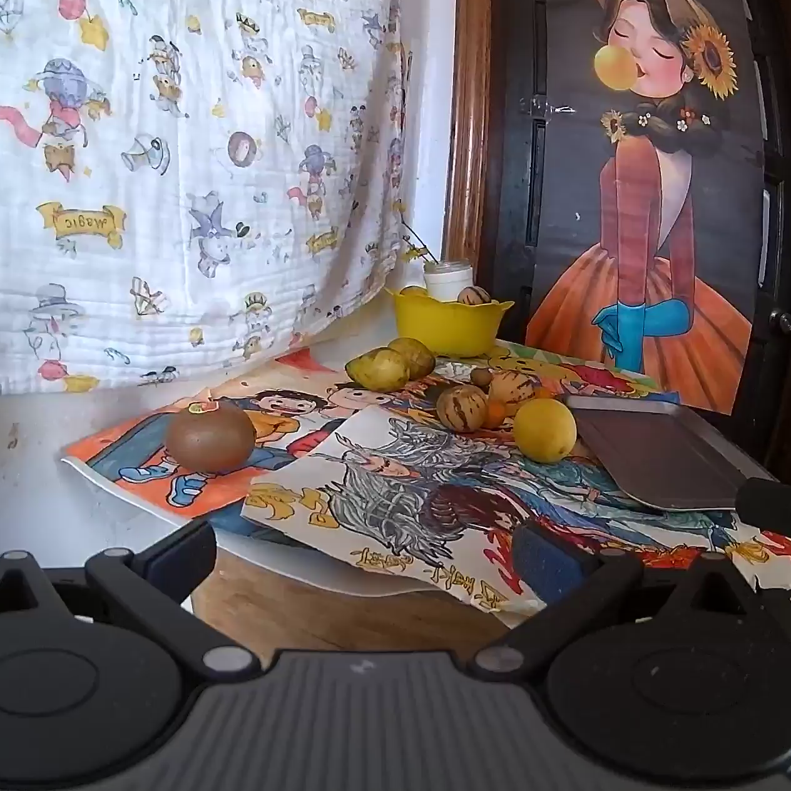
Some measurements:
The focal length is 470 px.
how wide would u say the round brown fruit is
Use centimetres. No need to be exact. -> Roughly 4 cm.
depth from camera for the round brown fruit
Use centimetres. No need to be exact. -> Approximately 29 cm.
